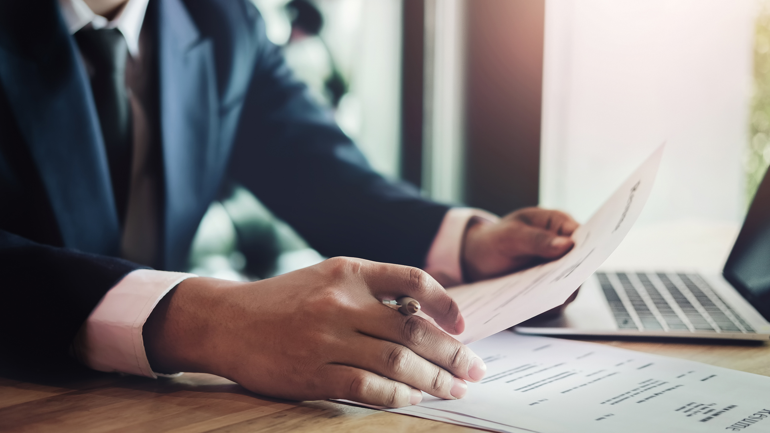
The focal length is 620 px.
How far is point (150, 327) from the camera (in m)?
0.340
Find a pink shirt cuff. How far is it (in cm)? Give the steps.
Position in the image: (124, 323)
Endpoints: (95, 369), (158, 270)
Size in pixels = √((158 - 95)² + (369 - 270)²) = 117 px
Real size ≈ 6.5 cm
Distance = focal length · real size / size in pixels = 620 · 6.5 / 117 = 34.4 cm
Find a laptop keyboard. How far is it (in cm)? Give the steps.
Position in the image: (667, 303)
Endpoints: (601, 289), (754, 330)
Size in pixels = √((754 - 601)² + (330 - 289)²) = 158 px
Real size ≈ 12.4 cm
Distance = focal length · real size / size in pixels = 620 · 12.4 / 158 = 48.7 cm
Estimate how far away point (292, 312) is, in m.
0.308
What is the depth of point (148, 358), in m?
0.337
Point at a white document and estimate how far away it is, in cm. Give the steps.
Position in the image: (555, 274)
Endpoints: (458, 339), (661, 154)
Size in pixels = √((661 - 458)² + (339 - 154)²) = 275 px
Real size ≈ 16.1 cm
Distance = focal length · real size / size in pixels = 620 · 16.1 / 275 = 36.3 cm
